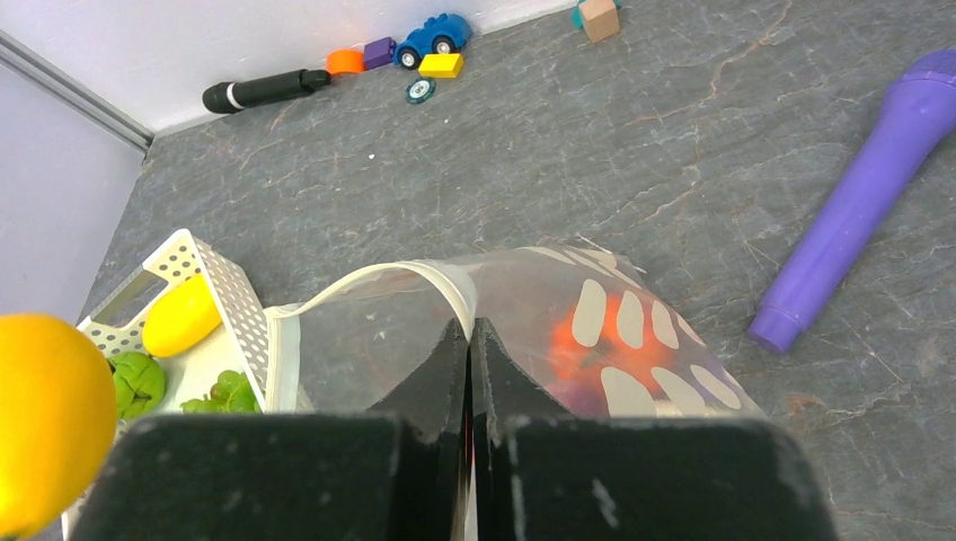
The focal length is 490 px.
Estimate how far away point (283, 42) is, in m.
0.657
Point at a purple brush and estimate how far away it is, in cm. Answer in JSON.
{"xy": [862, 192], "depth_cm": 31.4}
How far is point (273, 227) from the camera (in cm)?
58.6
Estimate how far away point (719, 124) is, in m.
0.410
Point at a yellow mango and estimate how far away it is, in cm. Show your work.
Pixel: (180, 318)
Opposite edges: (163, 295), (195, 344)
Apparent span = √((195 - 163)² + (344 - 295)²) = 59 px
Real span ≈ 6.3 cm
Distance = focal length · real span / apparent span = 490 · 6.3 / 59 = 52.3 cm
